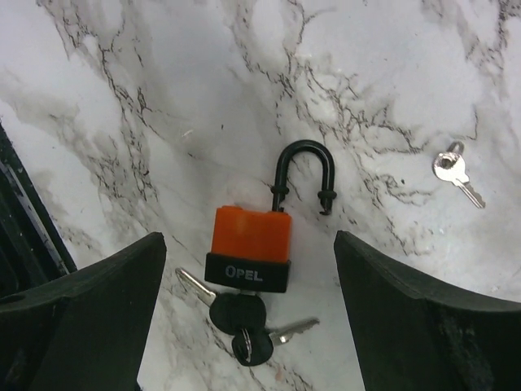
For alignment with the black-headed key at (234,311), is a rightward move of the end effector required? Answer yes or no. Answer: no
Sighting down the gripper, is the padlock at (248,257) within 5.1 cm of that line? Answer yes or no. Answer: yes
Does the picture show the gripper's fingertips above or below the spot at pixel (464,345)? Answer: In the picture, the gripper's fingertips are above the spot at pixel (464,345).
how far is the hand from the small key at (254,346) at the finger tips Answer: The gap is 0.070 m.
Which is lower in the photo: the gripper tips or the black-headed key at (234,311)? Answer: In the photo, the black-headed key at (234,311) appears lower than the gripper tips.
